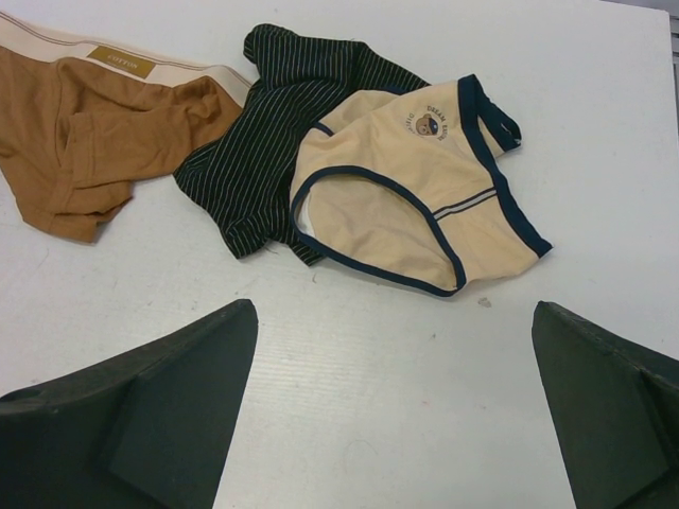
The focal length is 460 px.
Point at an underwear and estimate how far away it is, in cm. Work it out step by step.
Position in the image: (404, 209)
Edge pixels: (295, 223), (497, 168)
Span in pixels = √((497 − 295)² + (223 − 168)²) = 209 px
Real span ≈ 18.4 cm
Depth = focal length × real span / span in pixels = 460 × 18.4 / 209 = 40.5 cm
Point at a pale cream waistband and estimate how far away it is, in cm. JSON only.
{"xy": [45, 45], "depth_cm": 46.1}
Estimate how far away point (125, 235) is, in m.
0.40
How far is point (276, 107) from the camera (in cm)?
40.9
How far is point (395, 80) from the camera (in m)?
0.44
